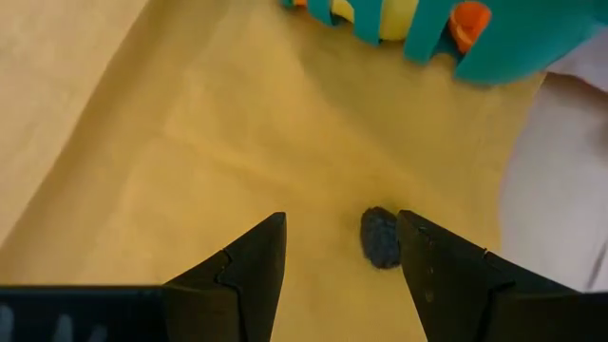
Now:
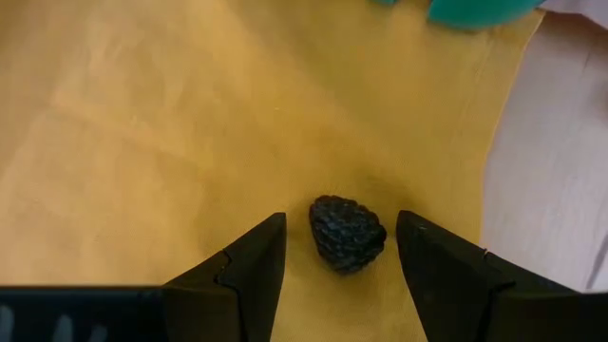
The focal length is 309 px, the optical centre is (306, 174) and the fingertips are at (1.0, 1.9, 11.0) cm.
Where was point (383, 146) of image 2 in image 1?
[414, 173]
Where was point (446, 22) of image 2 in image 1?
[466, 79]
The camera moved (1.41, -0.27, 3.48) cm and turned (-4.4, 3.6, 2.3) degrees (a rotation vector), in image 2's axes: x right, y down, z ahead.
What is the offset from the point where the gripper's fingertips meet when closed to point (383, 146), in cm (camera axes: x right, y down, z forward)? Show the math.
In image 1: (414, 173)
Lens distortion: small, but there's too little parallax to triangulate reliably
Depth by eye ≈ 11.9 cm
Right of the camera = (x − centre x) × depth ÷ focal length = (383 − 306) × 11.9 ÷ 309 = 3.0 cm
Down from the camera = (y − centre y) × depth ÷ focal length = (146 − 174) × 11.9 ÷ 309 = -1.1 cm
Offset = (right, down, depth) − fingertips = (3.0, -1.1, 11.9) − (1.0, 1.9, 11.0) = (2.0, -3.0, 0.9) cm
If I closed now, would that point be between the fingertips? no
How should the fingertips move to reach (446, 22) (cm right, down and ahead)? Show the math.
In image 1: (466, 79)
Lens distortion: small
Corrected for the turn = (466, 79) rotated by (4.4, -3.6, -2.3) degrees = (442, 50)
Disparity in y = 50 − 22 = 28 px
Pixels from centre = 50 − 174 = -124 px
Depth = (focal length × move down − pixels from centre × move ahead) ÷ disparity = (309 × (-0.27) − (-124) × 3.48) ÷ 28 = (-83.43 − (-431.52)) ÷ 28 = 348.09 ÷ 28 = 12.4 cm
Right of the camera = (x − centre x) × depth ÷ focal length = (446 − 306) × 12.4 ÷ 309 = 5.6 cm
Down from the camera = (y − centre y) × depth ÷ focal length = (22 − 174) × 12.4 ÷ 309 = -6.1 cm
Offset = (right, down, depth) − fingertips = (5.6, -6.1, 12.4) − (1.0, 1.9, 11.0) = (4.6, -8.0, 1.4) cm
If I closed now, would that point be between the fingertips? no
